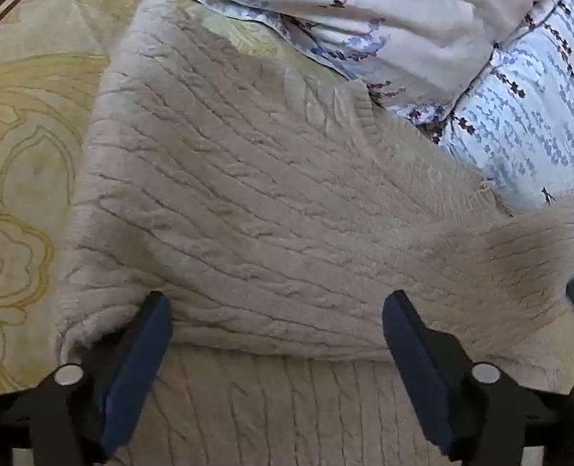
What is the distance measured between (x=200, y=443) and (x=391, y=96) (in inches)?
11.09

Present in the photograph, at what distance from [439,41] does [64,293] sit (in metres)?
0.29

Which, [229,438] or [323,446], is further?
[323,446]

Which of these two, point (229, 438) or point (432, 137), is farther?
point (432, 137)

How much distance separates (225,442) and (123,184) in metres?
0.09

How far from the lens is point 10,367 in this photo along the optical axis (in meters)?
0.09

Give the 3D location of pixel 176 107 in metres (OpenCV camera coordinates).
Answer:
(-0.042, -0.048, 0.136)

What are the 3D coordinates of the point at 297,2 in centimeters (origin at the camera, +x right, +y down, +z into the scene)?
(0.8, -14.6, 21.3)

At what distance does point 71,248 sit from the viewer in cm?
9.7

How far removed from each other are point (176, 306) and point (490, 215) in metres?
0.35

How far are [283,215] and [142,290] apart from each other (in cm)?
7.9

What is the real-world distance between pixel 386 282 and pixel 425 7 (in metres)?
0.20

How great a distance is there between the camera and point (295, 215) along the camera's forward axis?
0.574 ft

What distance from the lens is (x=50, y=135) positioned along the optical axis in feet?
0.41

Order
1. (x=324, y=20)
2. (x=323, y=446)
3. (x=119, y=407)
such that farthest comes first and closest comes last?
(x=324, y=20)
(x=323, y=446)
(x=119, y=407)

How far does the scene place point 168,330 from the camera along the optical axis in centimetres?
10.1

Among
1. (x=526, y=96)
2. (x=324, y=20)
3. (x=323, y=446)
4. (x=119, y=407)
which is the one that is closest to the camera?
(x=119, y=407)

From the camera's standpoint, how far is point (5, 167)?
4.28 inches

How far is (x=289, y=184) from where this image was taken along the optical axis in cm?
17.9

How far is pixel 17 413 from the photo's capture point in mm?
63

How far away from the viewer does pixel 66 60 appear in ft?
0.46

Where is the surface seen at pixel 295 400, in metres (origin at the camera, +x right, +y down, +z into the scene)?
(0.003, 0.067, 0.143)

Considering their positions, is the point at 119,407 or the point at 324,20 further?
the point at 324,20
